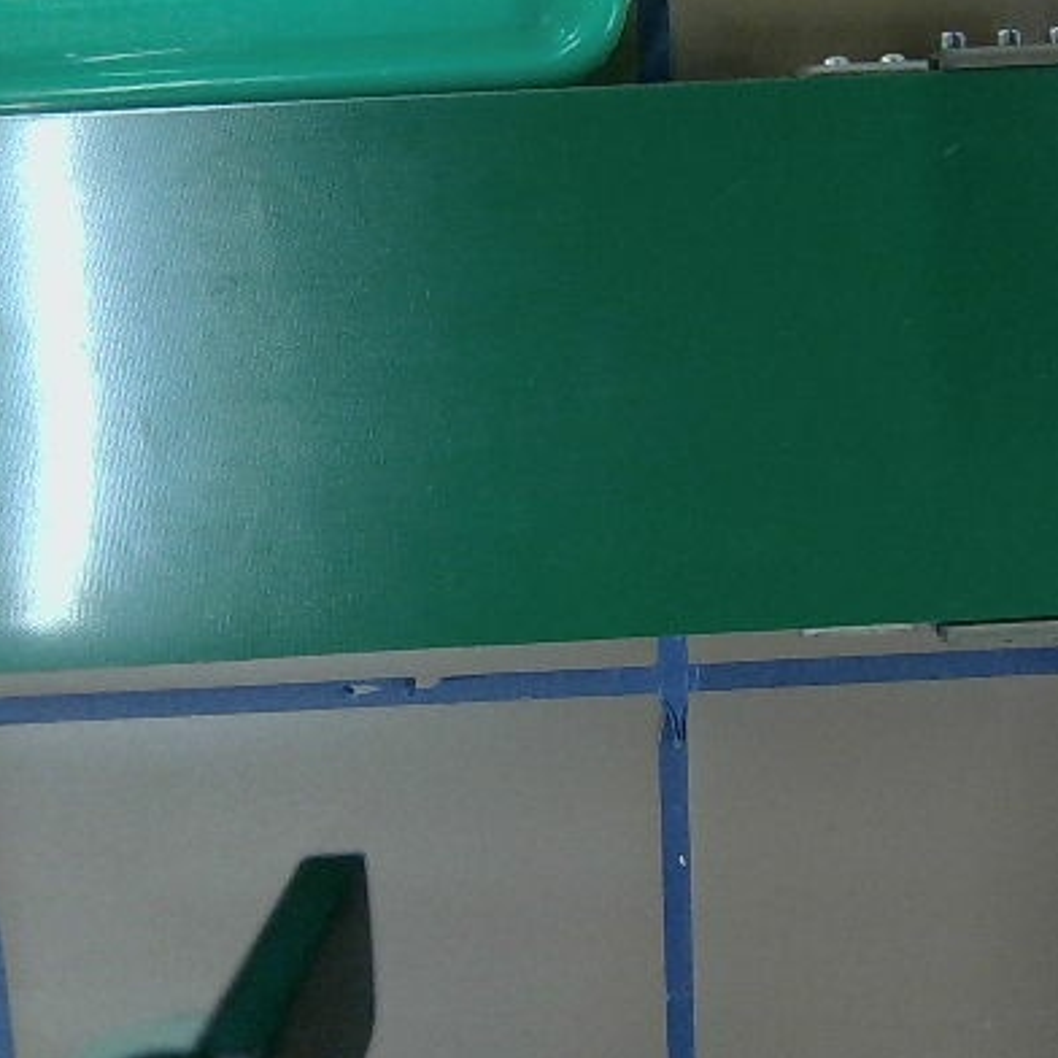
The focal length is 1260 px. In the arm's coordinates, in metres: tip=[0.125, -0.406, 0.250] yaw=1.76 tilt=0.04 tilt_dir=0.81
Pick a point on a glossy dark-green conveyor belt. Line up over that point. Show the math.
Glossy dark-green conveyor belt: at (155, 387)
Spot straight below the gripper: (680, 536)
Error right in the picture ≈ -0.138 m
Error up in the picture ≈ 0.046 m
Picture right, in the arm's axes = (cos(yaw), sin(yaw)) = (cos(1.76), sin(1.76)) = (-0.188, 0.982)
Picture up, in the arm's axes = (-sin(yaw), cos(yaw)) = (-0.982, -0.188)
Move = error right * picture right + error up * picture up = -0.138 * (-0.188, 0.982) + 0.046 * (-0.982, -0.188) = (-0.019, -0.144) m
Target = tip + move = (0.125, -0.406) + (-0.019, -0.144) = (0.106, -0.550) m
Distance to move = sqrt((-0.019)^2 + (-0.144)^2) = 0.145 m
Lined up before the move (within 0.02 m)? 0.145 >= 0.02, so no
